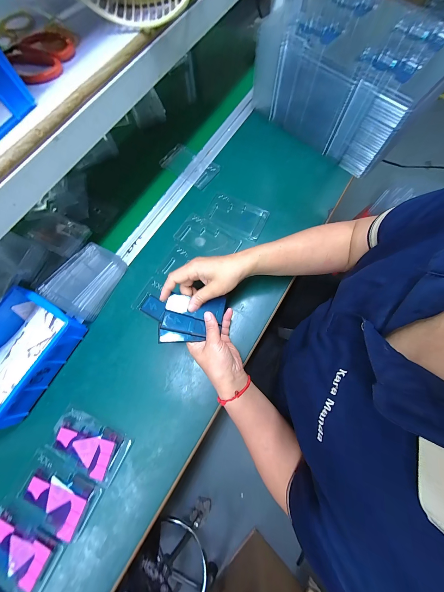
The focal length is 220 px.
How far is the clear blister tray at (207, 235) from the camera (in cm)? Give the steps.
Edge pixels: (183, 222), (234, 253)
Physical size ≈ 12.2 cm
Apparent size = √((234 - 183)² + (253 - 222)²) = 60 px
Distance from the camera = focal length · physical size / apparent size = 220 · 12.2 / 60 = 44.7 cm
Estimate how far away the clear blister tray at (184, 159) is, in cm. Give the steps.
Edge pixels: (167, 153), (212, 179)
Physical size ≈ 12.2 cm
Apparent size = √((212 - 167)² + (179 - 153)²) = 52 px
Distance from the camera = focal length · physical size / apparent size = 220 · 12.2 / 52 = 51.6 cm
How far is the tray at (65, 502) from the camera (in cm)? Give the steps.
Edge pixels: (26, 478), (88, 519)
Physical size ≈ 11.4 cm
Apparent size = √((88 - 26)² + (519 - 478)²) = 74 px
Distance from the camera = focal length · physical size / apparent size = 220 · 11.4 / 74 = 33.9 cm
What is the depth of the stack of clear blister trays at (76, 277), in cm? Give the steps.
Edge pixels: (106, 248), (63, 312)
Physical size ≈ 14.4 cm
Apparent size = √((106 - 63)² + (312 - 248)²) = 77 px
Distance from the camera = focal length · physical size / apparent size = 220 · 14.4 / 77 = 41.1 cm
